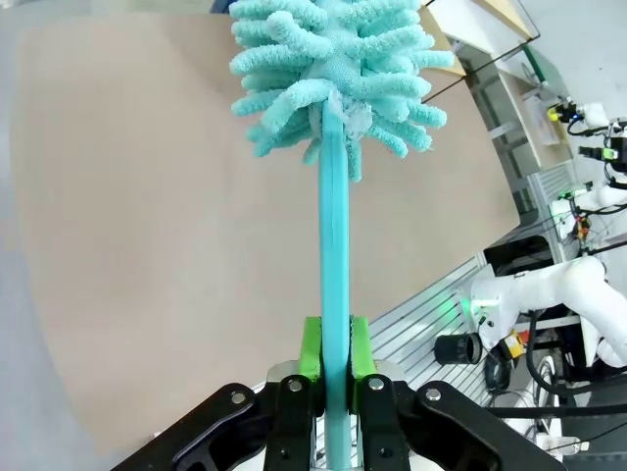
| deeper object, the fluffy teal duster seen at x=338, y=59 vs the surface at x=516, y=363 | surface at x=516, y=363 |
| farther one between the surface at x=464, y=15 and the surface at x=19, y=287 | surface at x=464, y=15 |
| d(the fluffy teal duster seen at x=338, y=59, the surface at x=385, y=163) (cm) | 58.9 |
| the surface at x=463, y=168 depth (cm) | 86.0 |
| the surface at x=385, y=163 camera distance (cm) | 67.9 |
